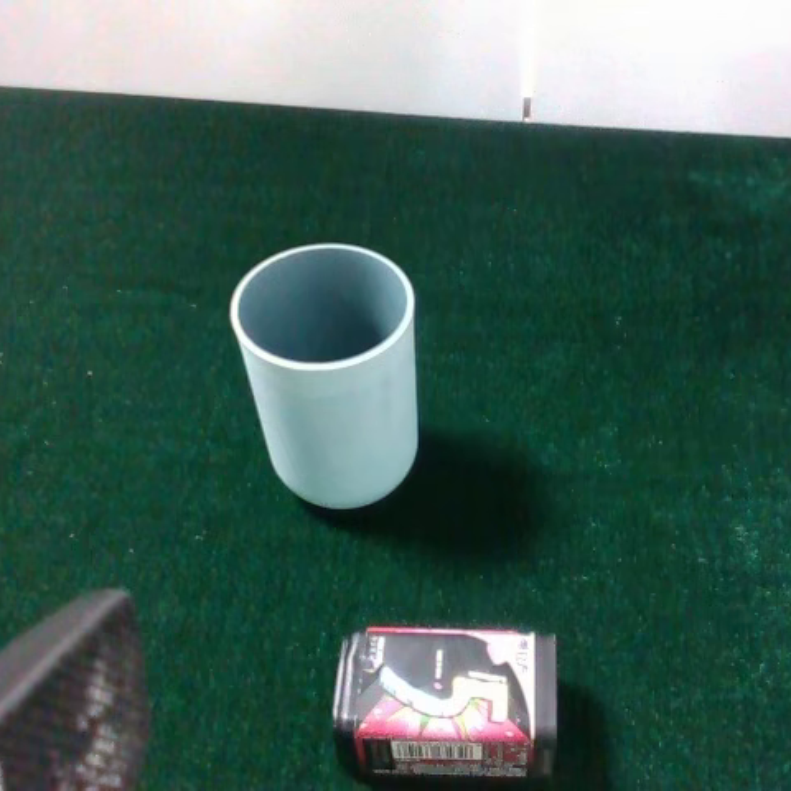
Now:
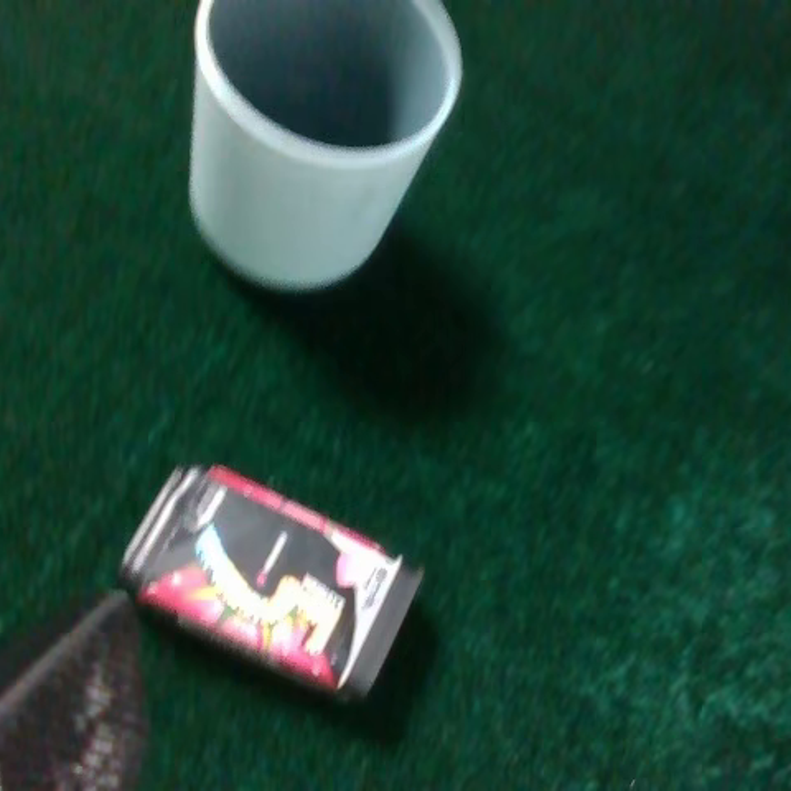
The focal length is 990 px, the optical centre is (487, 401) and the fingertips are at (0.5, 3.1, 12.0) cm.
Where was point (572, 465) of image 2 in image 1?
[638, 534]
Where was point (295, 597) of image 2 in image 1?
[468, 687]
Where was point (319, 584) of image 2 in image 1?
[481, 671]
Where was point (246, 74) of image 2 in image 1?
[278, 344]
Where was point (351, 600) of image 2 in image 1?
[510, 672]
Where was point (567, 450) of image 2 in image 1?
[630, 525]
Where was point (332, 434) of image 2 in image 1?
[447, 593]
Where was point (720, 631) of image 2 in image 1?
out of view
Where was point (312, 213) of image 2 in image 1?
[356, 415]
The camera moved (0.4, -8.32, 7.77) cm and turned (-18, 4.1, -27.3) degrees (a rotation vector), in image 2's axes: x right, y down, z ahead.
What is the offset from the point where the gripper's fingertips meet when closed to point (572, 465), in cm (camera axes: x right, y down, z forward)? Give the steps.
In image 1: (638, 534)
Lens distortion: small
Without the rotation = (638, 534) rotated by (18, -4.1, 27.3) degrees = (564, 270)
Disparity in y = 270 − 465 = -195 px
Pixels from centre = 270 − 401 = -131 px
Depth = (focal length × move down − pixels from centre × move ahead) ÷ disparity = (990 × (-8.32) − (-131) × 7.77) ÷ (-195) = (-8236.8 − (-1017.87)) ÷ (-195) = -7218.93 ÷ (-195) = 37.0 cm
Right of the camera = (x − centre x) × depth ÷ focal length = (572 − 487) × 37.0 ÷ 990 = 3.2 cm
Down from the camera = (y − centre y) × depth ÷ focal length = (465 − 401) × 37.0 ÷ 990 = 2.4 cm
From the fingertips = (right, down, depth) − fingertips = (3.2, 2.4, 37.0) − (0.5, 3.1, 12.0) = (2.7, -0.7, 25.0) cm
Between the fingers? no
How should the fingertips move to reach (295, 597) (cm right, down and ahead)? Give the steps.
In image 1: (468, 687)
Lens distortion: small
Without the rotation = (468, 687) rotated by (18, -4.1, 27.3) degrees = (347, 325)
Disparity in y = 325 − 597 = -272 px
Pixels from centre = 325 − 401 = -76 px
Depth = (focal length × move down − pixels from centre × move ahead) ÷ disparity = (990 × (-8.32) − (-76) × 7.77) ÷ (-272) = (-8236.8 − (-590.52)) ÷ (-272) = -7646.28 ÷ (-272) = 28.1 cm
Right of the camera = (x − centre x) × depth ÷ focal length = (295 − 487) × 28.1 ÷ 990 = -5.4 cm
Down from the camera = (y − centre y) × depth ÷ focal length = (597 − 401) × 28.1 ÷ 990 = 5.6 cm
From the fingertips = (right, down, depth) − fingertips = (-5.4, 5.6, 28.1) − (0.5, 3.1, 12.0) = (-5.9, 2.5, 16.1) cm
Between the fingers? no
